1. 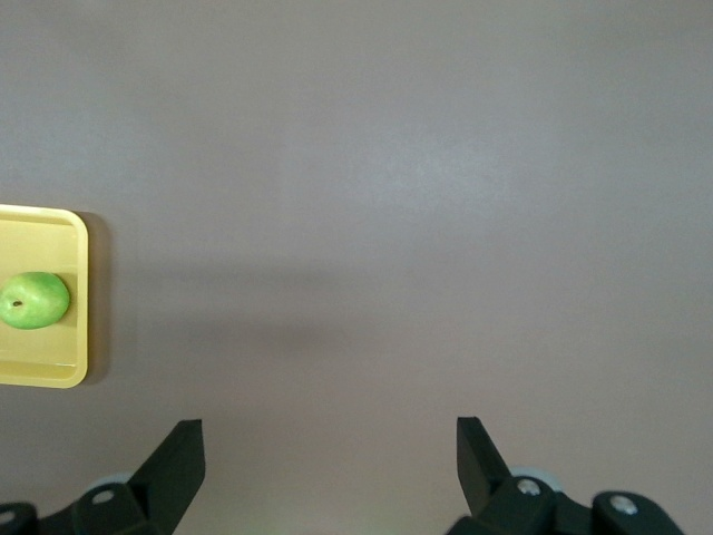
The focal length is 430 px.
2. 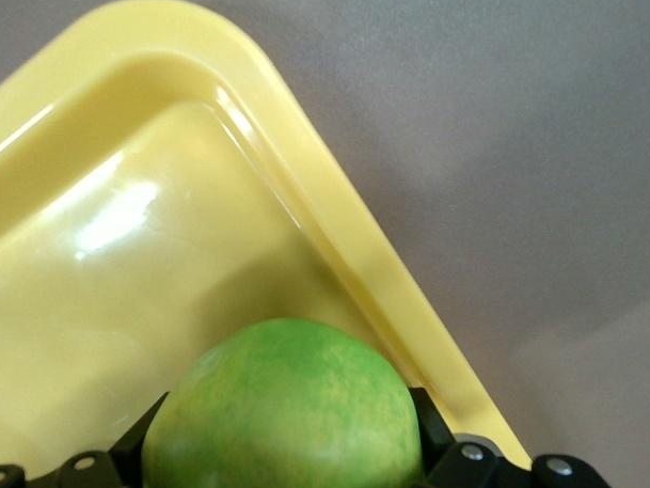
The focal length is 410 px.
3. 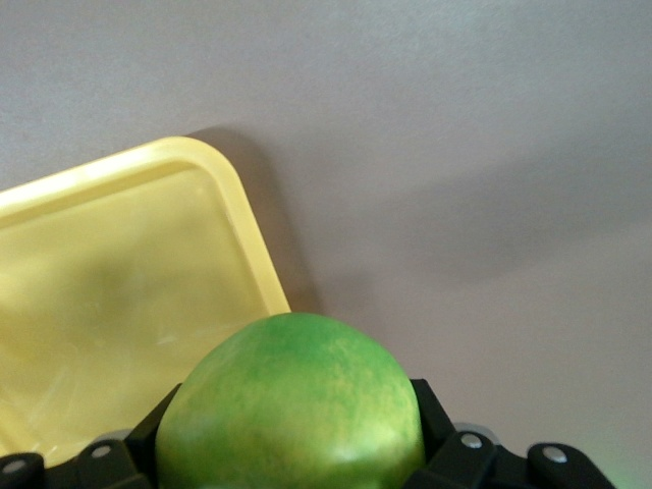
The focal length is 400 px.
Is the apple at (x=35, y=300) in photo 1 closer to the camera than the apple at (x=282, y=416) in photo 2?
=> Nope
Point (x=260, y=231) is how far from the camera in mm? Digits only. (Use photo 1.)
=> 632
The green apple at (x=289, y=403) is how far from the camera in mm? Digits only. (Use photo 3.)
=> 102
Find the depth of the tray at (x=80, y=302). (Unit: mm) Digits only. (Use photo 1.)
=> 612
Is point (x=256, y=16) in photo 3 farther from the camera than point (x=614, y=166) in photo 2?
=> Yep
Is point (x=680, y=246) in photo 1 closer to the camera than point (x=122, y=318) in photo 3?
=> Nope
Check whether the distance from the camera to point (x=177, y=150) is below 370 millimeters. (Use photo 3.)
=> Yep
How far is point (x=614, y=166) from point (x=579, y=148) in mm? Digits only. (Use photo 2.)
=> 15
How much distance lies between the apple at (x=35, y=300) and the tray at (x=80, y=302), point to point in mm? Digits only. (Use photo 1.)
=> 54
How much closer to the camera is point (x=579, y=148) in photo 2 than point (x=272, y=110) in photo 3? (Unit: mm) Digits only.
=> 104
